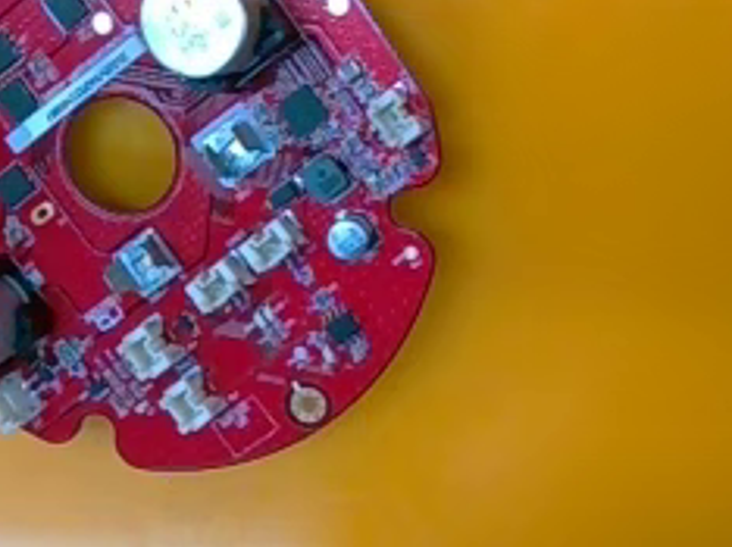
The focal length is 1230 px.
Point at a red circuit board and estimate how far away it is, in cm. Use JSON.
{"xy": [295, 348], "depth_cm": 20.4}
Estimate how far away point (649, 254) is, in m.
0.21
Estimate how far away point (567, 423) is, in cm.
22.5
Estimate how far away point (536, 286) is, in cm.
21.4
